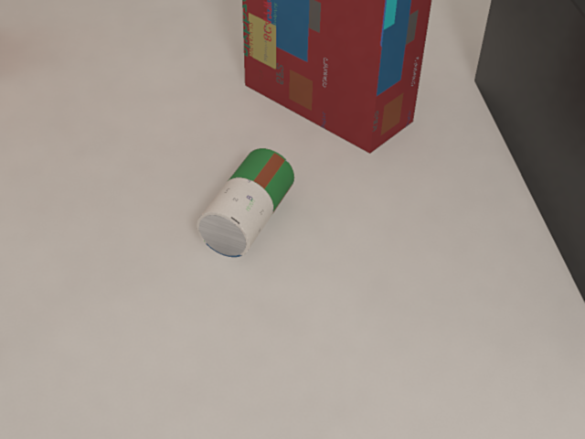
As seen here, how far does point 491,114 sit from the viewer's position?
0.431 metres

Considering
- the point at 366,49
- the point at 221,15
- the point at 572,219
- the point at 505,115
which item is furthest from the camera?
the point at 221,15

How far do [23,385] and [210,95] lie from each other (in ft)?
0.673

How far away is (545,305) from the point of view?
13.08 inches

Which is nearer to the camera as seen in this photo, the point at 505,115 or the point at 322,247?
the point at 322,247

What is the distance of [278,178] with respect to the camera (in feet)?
1.173

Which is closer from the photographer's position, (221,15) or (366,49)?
(366,49)

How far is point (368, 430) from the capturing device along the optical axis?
28.7cm

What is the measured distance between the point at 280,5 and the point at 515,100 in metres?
0.129

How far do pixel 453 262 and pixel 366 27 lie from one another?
0.116m

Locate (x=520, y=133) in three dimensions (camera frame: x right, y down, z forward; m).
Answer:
(0.115, -0.044, 0.391)

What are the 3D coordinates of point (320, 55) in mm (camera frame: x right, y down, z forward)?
(14, -83, 392)

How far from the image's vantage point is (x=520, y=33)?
38.4 cm

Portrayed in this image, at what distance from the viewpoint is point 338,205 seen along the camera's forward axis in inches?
14.82

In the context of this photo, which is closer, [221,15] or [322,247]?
[322,247]

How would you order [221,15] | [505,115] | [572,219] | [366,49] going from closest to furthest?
1. [572,219]
2. [366,49]
3. [505,115]
4. [221,15]

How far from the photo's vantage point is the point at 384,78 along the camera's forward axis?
0.377 metres

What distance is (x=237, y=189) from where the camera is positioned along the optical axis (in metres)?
0.344

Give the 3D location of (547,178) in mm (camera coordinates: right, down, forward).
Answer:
(120, -19, 362)

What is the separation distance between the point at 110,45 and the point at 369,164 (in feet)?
0.624

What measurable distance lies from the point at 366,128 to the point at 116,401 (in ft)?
0.612

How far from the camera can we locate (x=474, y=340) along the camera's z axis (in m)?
0.318

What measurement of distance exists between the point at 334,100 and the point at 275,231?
0.276ft
